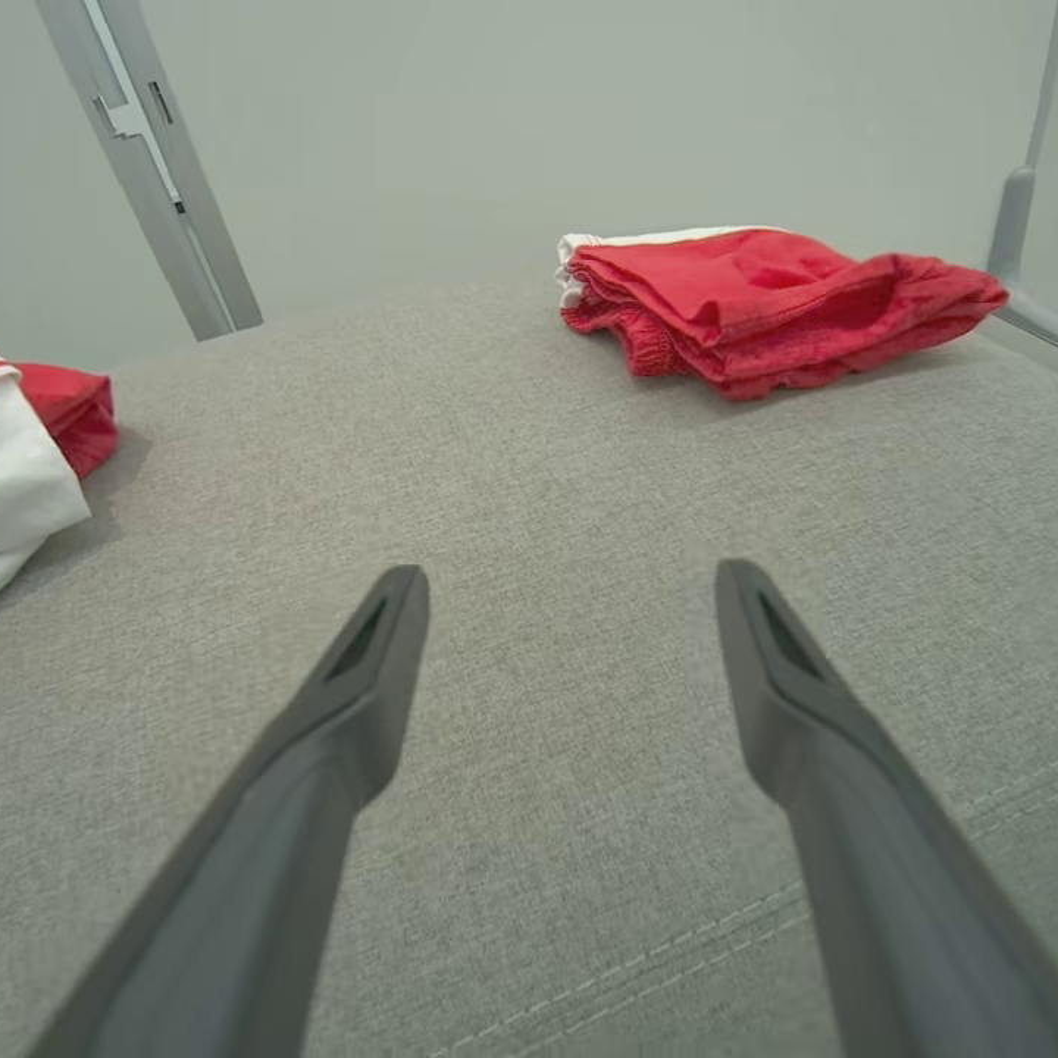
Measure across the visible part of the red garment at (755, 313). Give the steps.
Real size ≈ 20.1 cm
Edge pixels: (576, 330), (1004, 290)
Apparent size = √((1004 − 576)² + (330 − 290)²) = 430 px
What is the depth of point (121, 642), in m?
0.256
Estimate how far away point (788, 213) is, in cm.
88.3
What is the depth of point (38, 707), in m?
0.239
